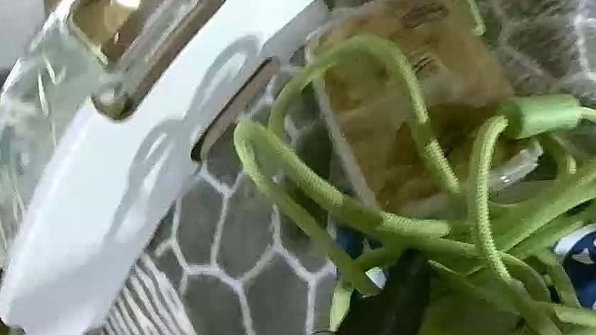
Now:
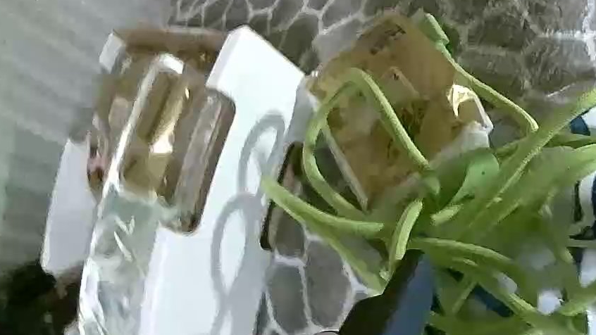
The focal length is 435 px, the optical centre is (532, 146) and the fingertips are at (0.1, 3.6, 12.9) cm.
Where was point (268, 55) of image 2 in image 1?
out of view
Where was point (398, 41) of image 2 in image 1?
[439, 23]
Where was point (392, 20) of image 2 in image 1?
out of view
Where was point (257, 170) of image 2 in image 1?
[220, 80]
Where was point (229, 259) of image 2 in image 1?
[154, 159]
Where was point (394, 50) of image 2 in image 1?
[433, 32]
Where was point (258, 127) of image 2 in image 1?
[246, 42]
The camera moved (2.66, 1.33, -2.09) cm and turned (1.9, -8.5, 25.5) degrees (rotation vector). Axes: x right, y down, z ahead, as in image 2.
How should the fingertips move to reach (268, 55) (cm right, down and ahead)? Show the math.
Match in image 1: out of view, so can't triangulate
Estimated depth ≈ 14.6 cm
Right of the camera ≈ -10.4 cm
Down from the camera ≈ -3.6 cm
From the fingertips = (right, down, depth) − fingertips = (-10.4, -3.6, 14.6) − (0.1, 3.6, 12.9) = (-10.5, -7.2, 1.7) cm
Between the fingers? no
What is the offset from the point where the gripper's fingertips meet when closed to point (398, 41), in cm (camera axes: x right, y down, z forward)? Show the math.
Match in image 1: (439, 23)
Lens distortion: small
With the camera's turn undone = (439, 23) rotated by (-1.9, 8.5, -25.5) degrees = (464, 77)
Parallax in x = 464 − 398 = 66 px
Pixels from centre = 464 − 532 = -68 px
Depth = (focal length × move right − pixels from centre × move ahead) / parallax = (435 × 2.66 − (-68) × (-2.09)) / 66 = (1157.1 − 142.12) / 66 = 1014.98 / 66 = 15.4 cm
Right of the camera ≈ -5.0 cm
Down from the camera ≈ -3.9 cm
From the fingertips = (right, down, depth) − fingertips = (-5.0, -3.9, 15.4) − (0.1, 3.6, 12.9) = (-5.1, -7.5, 2.5) cm
Between the fingers? no
